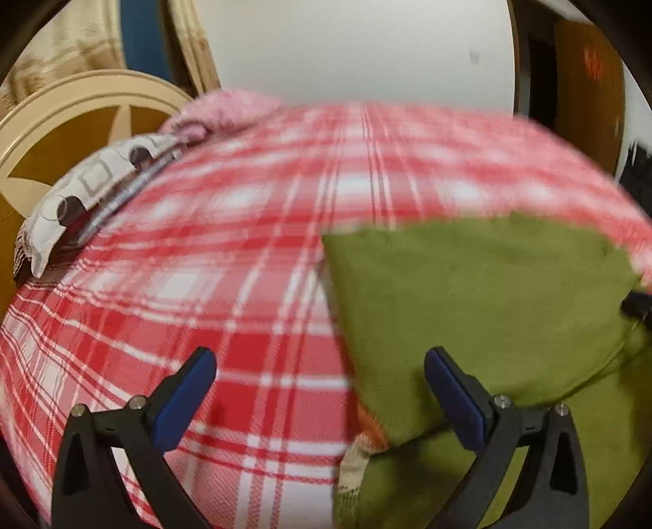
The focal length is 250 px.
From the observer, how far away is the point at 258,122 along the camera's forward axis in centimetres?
81.1

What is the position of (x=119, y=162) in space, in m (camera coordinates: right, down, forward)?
(-0.511, -0.294, 0.432)

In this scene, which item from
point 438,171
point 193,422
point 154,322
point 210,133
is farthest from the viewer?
point 210,133

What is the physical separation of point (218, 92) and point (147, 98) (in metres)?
0.364

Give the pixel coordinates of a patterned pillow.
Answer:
[81, 200]

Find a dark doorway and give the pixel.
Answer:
[538, 68]

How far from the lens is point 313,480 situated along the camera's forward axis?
3.98 inches

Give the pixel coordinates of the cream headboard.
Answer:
(53, 134)

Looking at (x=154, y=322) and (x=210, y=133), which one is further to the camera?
(x=210, y=133)

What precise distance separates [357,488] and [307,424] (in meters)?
0.049

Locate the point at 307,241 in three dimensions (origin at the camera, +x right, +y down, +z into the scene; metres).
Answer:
(-0.011, -0.036, 0.250)

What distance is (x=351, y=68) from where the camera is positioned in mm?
1200

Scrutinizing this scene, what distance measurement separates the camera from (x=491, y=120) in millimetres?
739

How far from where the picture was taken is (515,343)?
129 millimetres

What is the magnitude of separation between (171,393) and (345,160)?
40.7cm

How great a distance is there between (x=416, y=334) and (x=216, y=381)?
0.139m

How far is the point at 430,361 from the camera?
0.101m

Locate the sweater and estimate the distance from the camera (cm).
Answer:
(481, 300), 15.8 cm

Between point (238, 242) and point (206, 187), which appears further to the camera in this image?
point (206, 187)

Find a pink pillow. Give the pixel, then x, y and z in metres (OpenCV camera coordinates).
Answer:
[220,114], at (-0.356, -0.591, 0.712)

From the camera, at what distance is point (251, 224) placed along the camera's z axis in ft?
0.943

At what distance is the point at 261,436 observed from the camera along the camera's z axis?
4.85 inches
